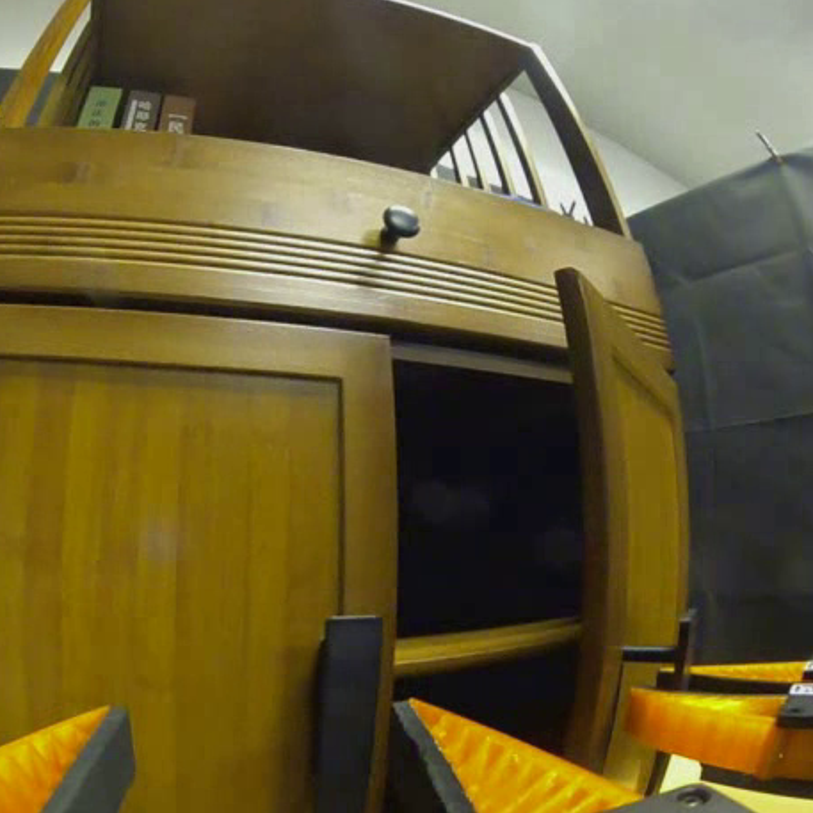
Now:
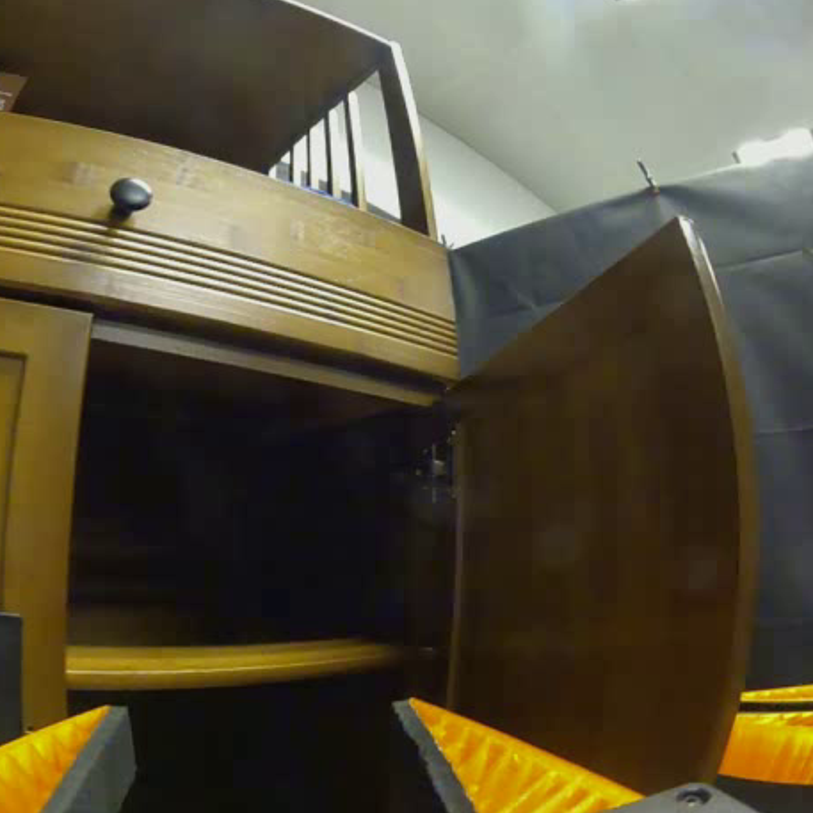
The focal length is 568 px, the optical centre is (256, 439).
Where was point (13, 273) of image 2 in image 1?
[308, 300]
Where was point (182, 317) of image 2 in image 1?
[464, 334]
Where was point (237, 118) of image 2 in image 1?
[397, 125]
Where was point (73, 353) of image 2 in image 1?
[381, 373]
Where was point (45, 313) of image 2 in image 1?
[348, 338]
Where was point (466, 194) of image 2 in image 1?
hidden
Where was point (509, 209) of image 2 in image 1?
[640, 186]
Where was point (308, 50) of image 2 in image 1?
[456, 56]
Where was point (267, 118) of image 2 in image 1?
[430, 125]
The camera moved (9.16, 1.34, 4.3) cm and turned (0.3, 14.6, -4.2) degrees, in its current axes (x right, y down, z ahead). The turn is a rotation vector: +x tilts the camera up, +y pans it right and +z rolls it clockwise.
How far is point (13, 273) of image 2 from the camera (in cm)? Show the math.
In image 1: (308, 300)
Lens distortion: too large to triangulate
Depth by eye ≈ 28.0 cm
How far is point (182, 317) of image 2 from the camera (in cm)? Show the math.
In image 1: (464, 334)
Lens distortion: too large to triangulate
Depth by eye ≈ 32.6 cm
